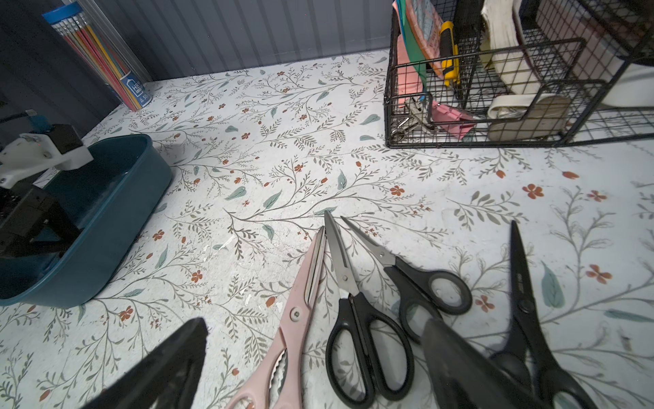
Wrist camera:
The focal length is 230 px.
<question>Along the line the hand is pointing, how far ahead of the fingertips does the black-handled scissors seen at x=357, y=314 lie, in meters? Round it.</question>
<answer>0.08 m forward.</answer>
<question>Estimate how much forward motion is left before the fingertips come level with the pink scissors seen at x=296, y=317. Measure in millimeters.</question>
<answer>Something like 84 mm.</answer>
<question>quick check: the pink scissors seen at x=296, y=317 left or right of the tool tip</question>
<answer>Left, that's it.</answer>
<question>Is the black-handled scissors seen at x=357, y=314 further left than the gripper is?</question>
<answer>no</answer>
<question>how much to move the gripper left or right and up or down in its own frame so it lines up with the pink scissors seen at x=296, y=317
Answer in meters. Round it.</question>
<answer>To line the gripper up with the pink scissors seen at x=296, y=317 in its own frame, it should move 0.02 m left and 0.10 m down.</answer>
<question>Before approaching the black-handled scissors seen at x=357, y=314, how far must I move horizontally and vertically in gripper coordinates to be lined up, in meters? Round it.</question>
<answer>It's 0.04 m right and 0.09 m down in the gripper's frame.</answer>
